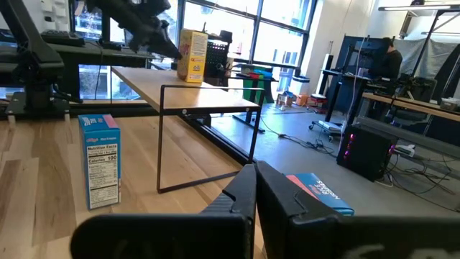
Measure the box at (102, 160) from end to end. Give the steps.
Actual size ~ 13.2 cm
Opposite edges: (98, 115), (107, 205)
Size in pixels = sqrt((107 - 98)**2 + (205 - 115)**2) = 90 px
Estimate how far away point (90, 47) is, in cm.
100.4
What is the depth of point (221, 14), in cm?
381.2
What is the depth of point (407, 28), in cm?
402.1
